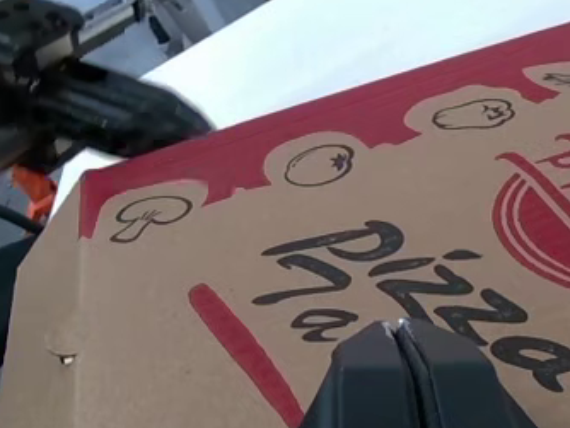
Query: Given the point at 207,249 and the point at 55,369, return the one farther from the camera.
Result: Looks like the point at 207,249.
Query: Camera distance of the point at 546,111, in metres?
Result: Roughly 0.182 metres.
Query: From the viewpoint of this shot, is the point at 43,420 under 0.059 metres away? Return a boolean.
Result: false
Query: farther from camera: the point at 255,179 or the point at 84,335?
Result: The point at 255,179 is further away.
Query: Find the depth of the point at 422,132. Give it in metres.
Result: The depth is 0.191 metres.
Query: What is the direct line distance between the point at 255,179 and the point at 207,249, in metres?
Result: Somewhere around 0.033 metres.
